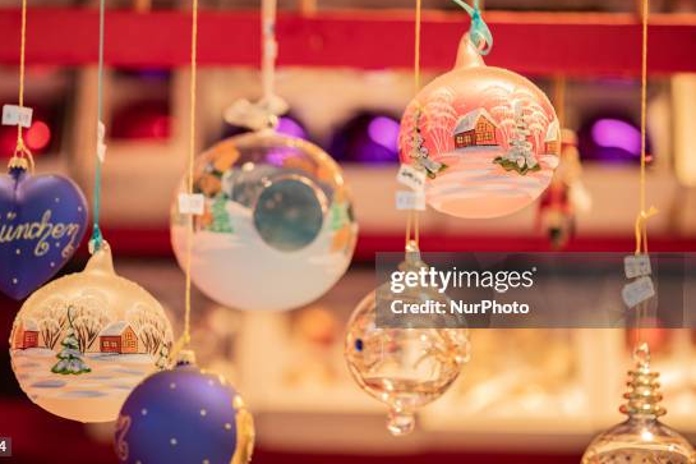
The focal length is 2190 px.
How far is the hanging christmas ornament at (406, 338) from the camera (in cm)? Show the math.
Endpoints: (412, 242), (394, 434)
True size ≈ 9.8 cm
Size in pixels = √((412 − 394)² + (434 − 242)²) = 193 px
Depth = focal length × true size ÷ size in pixels = 2190 × 9.8 ÷ 193 = 111.2 cm
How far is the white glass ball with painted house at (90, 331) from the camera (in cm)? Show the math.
Endpoints: (28, 399), (150, 294)
True size ≈ 8.0 cm
Size in pixels = √((150 − 28)² + (399 − 294)²) = 161 px
Depth = focal length × true size ÷ size in pixels = 2190 × 8.0 ÷ 161 = 108.8 cm
